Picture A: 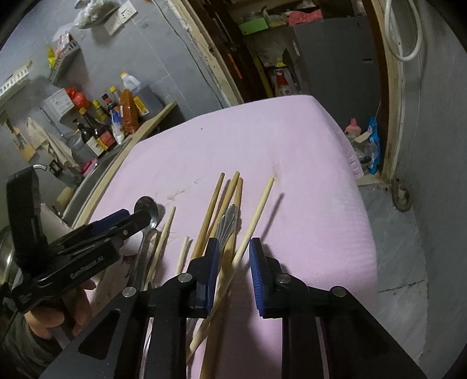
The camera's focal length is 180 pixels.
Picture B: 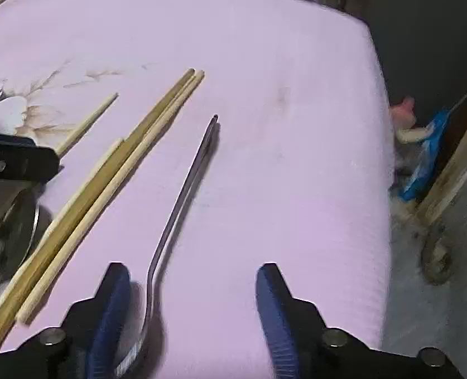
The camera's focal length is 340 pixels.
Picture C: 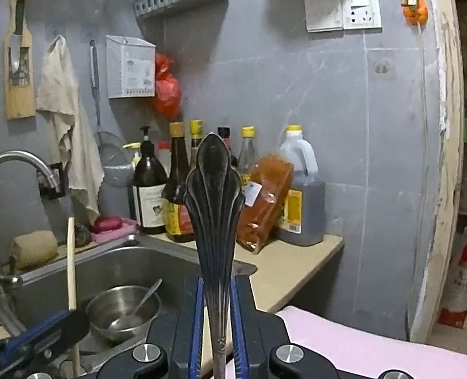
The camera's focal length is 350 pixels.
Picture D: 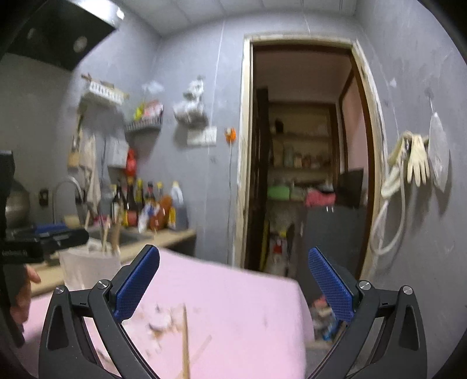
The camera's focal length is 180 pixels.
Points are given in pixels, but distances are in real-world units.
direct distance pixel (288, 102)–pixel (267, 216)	141.9 centimetres
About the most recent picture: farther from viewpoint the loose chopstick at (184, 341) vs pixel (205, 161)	pixel (205, 161)
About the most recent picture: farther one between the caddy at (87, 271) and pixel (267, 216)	pixel (267, 216)
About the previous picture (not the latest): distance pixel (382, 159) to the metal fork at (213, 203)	67.5 centimetres
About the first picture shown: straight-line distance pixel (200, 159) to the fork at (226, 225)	13.1 centimetres
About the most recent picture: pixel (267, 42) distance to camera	82.9 centimetres
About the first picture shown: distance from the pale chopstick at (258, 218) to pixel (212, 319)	8.5 centimetres
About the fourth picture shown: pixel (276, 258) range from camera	169.4 centimetres
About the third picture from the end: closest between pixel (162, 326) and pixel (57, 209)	pixel (162, 326)
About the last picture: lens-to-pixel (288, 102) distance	191.2 centimetres
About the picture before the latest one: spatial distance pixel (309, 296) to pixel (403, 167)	40.4 centimetres
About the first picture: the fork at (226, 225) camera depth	15.6 centimetres
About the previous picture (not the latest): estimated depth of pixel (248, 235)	73.6 centimetres
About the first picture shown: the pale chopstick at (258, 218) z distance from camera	14.2 centimetres
